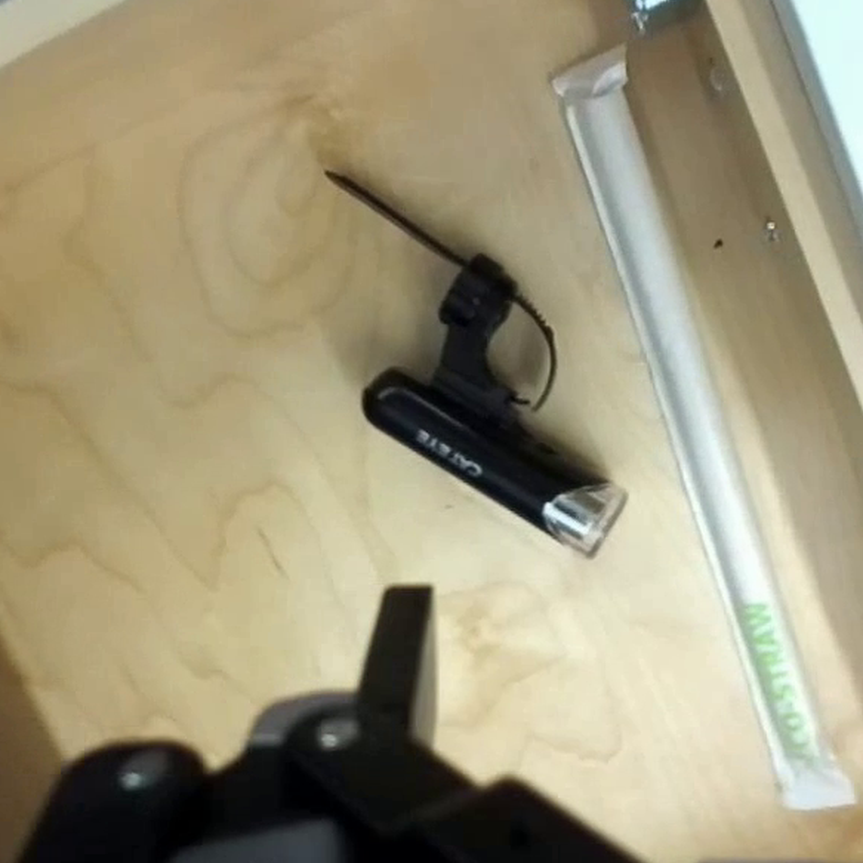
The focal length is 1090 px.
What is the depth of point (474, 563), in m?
0.36
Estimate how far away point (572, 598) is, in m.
0.36
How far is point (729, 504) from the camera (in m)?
0.34
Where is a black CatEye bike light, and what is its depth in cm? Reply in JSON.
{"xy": [478, 455], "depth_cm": 31.9}
